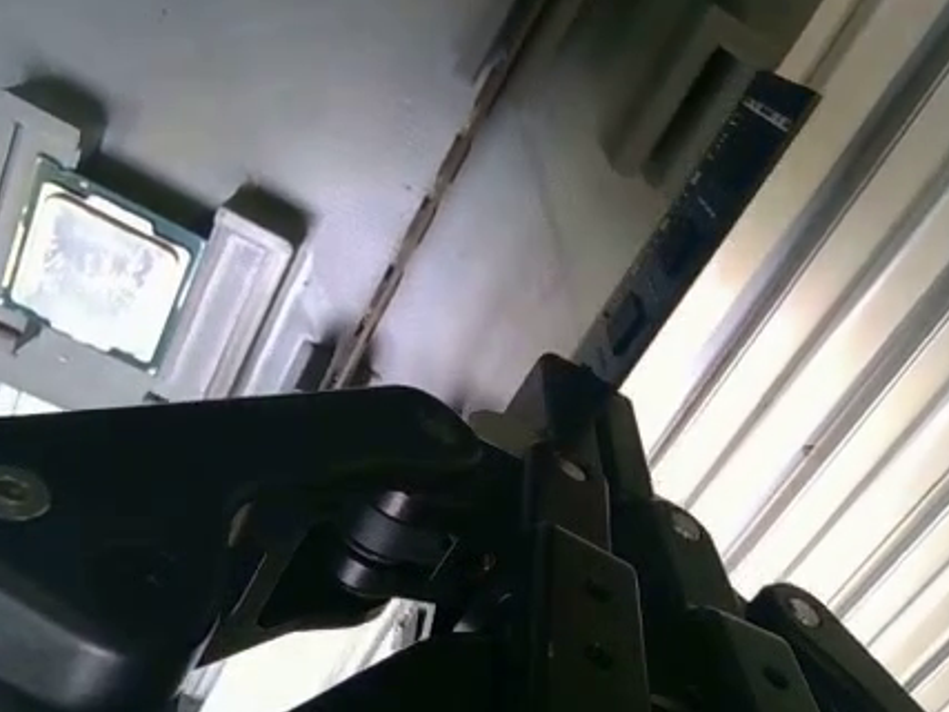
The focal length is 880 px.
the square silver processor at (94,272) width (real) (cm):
3.5
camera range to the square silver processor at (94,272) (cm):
19.1
